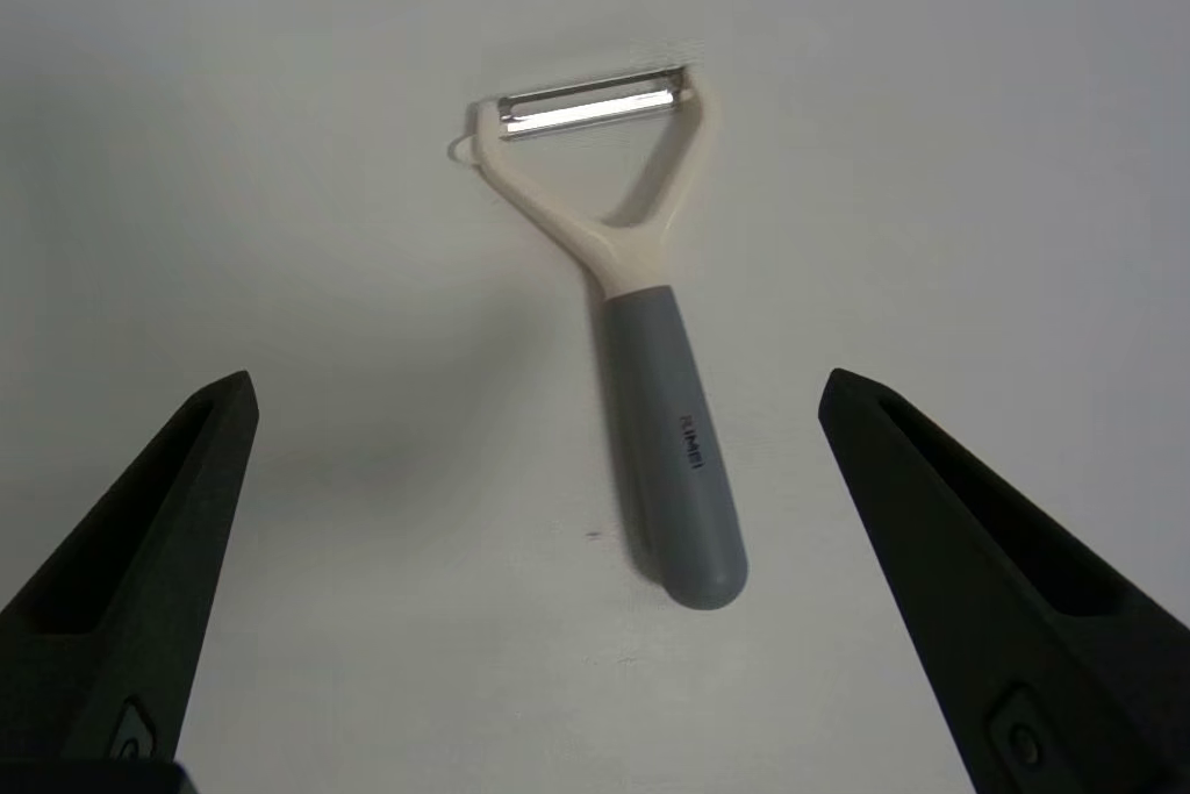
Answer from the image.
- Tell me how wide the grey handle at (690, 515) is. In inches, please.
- Looks like 0.9 in.
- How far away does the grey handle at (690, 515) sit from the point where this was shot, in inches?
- Somewhere near 7.4 in.
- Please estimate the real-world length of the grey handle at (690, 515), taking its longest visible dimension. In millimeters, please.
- Roughly 83 mm at its longest.
